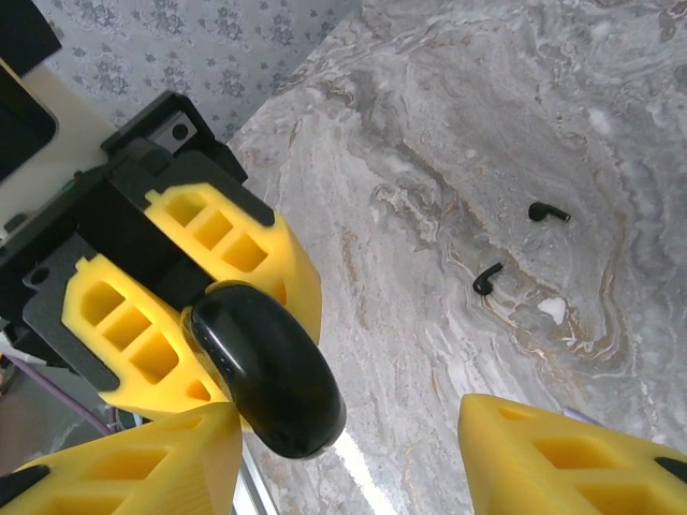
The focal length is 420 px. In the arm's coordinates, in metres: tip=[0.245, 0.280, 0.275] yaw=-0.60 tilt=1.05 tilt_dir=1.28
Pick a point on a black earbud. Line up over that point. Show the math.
Black earbud: pixel (483, 287)
Where the gripper would land: (349, 416)
Gap right in the image ≈ -0.003 m
Gap up in the image ≈ 0.140 m
Image right, in the arm's axes = (cos(yaw), sin(yaw)) = (cos(-0.60), sin(-0.60)) = (0.825, -0.565)
Image up, in the arm's axes = (-sin(yaw), cos(yaw)) = (0.565, 0.825)
Move = gap right × image right + gap up × image up = -0.003 × (0.825, -0.565) + 0.140 × (0.565, 0.825) = (0.077, 0.117) m
New position = tip + move = (0.245, 0.280) + (0.077, 0.117) = (0.322, 0.397) m
Distance to move = √(0.077² + 0.117²) = 0.140 m
Lined up before the move (within 0.02 m)? 0.140 ≥ 0.02, so no
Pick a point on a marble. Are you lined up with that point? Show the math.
Marble: pixel (406, 149)
Where the gripper would land: (349, 416)
Gap right in the image ≈ -0.055 m (measured in the arm's xy plane; from this camera angle, the point appears right of the landing spot)
Gap up in the image ≈ 0.327 m
Image right, in the arm's axes = (cos(yaw), sin(yaw)) = (cos(-0.60), sin(-0.60)) = (0.825, -0.565)
Image up, in the arm's axes = (-sin(yaw), cos(yaw)) = (0.565, 0.825)
Move = gap right × image right + gap up × image up = -0.055 × (0.825, -0.565) + 0.327 × (0.565, 0.825) = (0.139, 0.301) m
New position = tip + move = (0.245, 0.280) + (0.139, 0.301) = (0.384, 0.581) m
Distance to move = √(0.139² + 0.301²) = 0.332 m
Lined up (within 0.02 m)? 0.332 ≥ 0.02, so no
